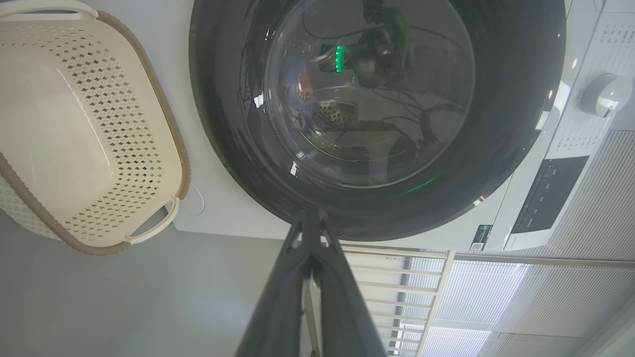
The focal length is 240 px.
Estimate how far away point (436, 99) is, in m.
0.341
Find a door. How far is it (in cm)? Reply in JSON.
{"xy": [500, 163], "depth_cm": 32.4}
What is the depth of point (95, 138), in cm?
40.9
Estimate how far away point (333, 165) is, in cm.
42.1
